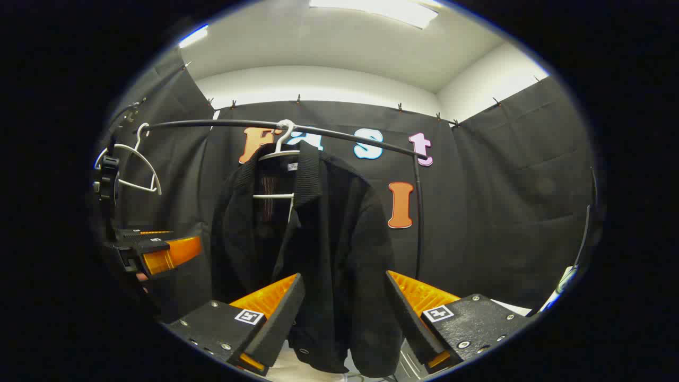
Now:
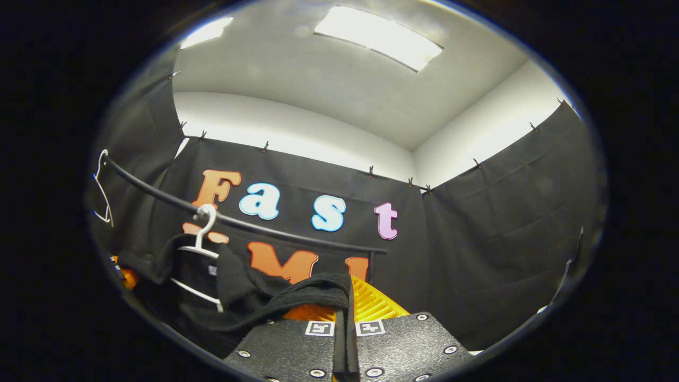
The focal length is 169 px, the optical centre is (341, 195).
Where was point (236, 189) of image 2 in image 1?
hidden
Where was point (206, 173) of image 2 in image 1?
[247, 131]
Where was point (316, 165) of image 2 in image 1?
[349, 106]
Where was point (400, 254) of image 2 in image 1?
[438, 180]
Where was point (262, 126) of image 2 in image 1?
[288, 85]
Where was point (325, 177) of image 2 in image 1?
[359, 114]
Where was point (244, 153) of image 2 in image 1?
[279, 108]
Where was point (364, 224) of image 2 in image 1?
[402, 151]
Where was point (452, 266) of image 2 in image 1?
[486, 194]
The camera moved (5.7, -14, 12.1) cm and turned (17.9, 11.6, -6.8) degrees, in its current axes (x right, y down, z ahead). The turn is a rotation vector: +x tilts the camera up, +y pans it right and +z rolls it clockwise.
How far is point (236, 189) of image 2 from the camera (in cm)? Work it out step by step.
In image 1: hidden, so can't triangulate
Estimated depth ≈ 88.8 cm
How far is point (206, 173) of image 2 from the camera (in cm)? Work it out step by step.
In image 1: (247, 131)
Lens distortion: too large to triangulate
Estimated depth ≈ 82.5 cm
